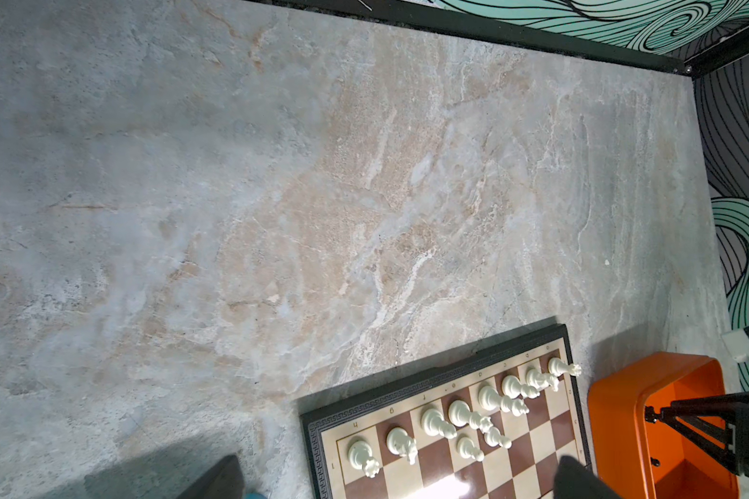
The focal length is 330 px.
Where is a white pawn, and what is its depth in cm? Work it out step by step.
Position in the image: (361, 458)
Opposite edges: (354, 442), (371, 477)
Size in pixels = sqrt((371 - 354)**2 + (477 - 442)**2) = 39 px
Physical size ~ 2.8 cm
Depth = focal length * physical size / size in pixels = 330 * 2.8 / 39 = 23.7 cm
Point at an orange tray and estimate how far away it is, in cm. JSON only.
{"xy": [685, 494], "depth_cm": 44.6}
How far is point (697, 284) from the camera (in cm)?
52.1
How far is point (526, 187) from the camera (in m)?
0.365
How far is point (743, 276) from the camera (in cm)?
59.8
